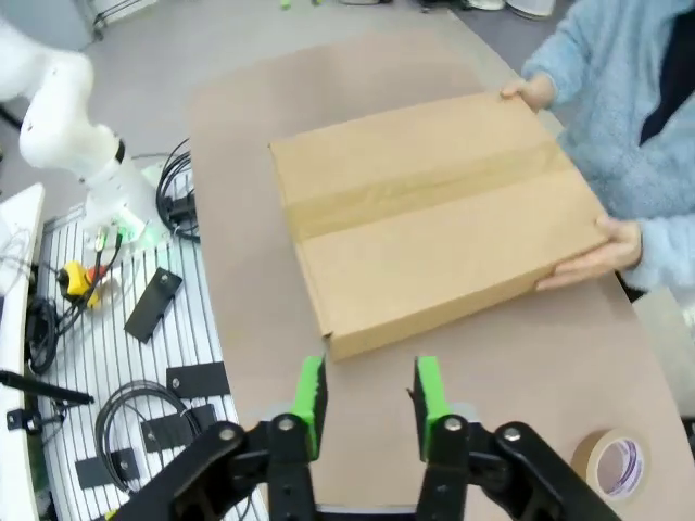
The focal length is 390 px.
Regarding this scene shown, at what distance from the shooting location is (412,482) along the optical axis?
418 mm

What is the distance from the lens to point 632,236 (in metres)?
0.353

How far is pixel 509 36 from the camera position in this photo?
2248mm

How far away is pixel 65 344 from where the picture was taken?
0.680 m

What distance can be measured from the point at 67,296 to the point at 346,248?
63.6 centimetres

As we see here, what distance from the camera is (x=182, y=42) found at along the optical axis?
96.76 inches

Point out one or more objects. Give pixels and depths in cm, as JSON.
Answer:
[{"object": "box", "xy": [434, 212], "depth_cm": 39.3}]

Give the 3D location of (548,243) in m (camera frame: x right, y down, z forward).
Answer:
(0.213, -0.027, 0.371)

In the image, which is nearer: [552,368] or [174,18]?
[552,368]

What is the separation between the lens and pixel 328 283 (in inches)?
14.42

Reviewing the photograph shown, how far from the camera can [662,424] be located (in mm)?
401

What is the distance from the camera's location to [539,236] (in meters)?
0.376

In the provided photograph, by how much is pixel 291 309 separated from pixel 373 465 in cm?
23.2

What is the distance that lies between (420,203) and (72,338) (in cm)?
77.0

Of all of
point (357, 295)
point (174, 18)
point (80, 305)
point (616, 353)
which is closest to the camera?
point (357, 295)

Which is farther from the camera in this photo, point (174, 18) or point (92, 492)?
point (174, 18)

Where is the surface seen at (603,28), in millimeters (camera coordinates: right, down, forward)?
(396, -373, 421)

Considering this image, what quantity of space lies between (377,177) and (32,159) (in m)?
0.530
